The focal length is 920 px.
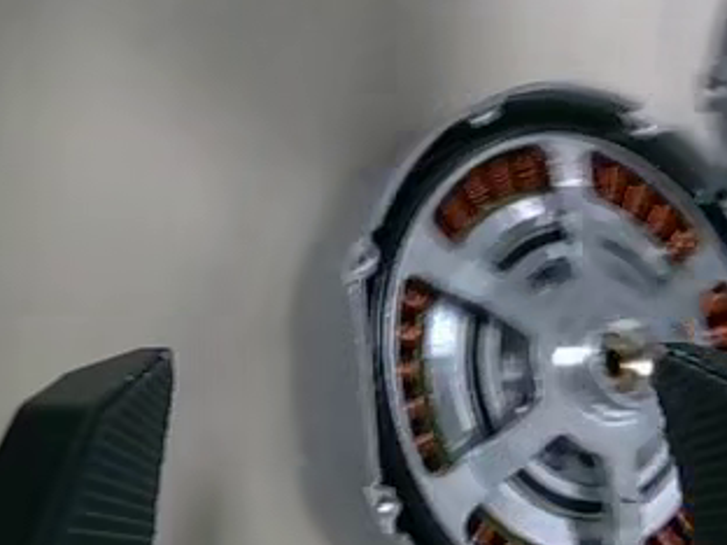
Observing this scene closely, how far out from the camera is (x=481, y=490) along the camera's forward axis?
0.145 metres

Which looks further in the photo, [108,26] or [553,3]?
[553,3]

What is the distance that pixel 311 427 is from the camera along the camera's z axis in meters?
0.155

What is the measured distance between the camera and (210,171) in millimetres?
154

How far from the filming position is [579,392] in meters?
0.157

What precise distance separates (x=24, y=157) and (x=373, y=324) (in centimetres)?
6.0

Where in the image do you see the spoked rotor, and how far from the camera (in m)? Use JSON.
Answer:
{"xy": [555, 420], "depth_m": 0.154}

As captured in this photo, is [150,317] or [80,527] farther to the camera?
[150,317]

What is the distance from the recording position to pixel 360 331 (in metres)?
0.146

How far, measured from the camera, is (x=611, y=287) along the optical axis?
0.165 m

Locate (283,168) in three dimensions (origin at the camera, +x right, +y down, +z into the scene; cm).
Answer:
(-1.4, -1.8, 16.1)

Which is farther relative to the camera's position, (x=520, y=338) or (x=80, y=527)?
(x=520, y=338)

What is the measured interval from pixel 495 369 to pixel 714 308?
0.049m

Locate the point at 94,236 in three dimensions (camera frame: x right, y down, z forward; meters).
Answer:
(-0.042, -0.006, 0.142)

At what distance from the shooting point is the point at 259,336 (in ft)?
0.502

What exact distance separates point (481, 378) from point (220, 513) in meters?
0.047

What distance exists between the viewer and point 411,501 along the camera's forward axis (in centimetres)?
14.0
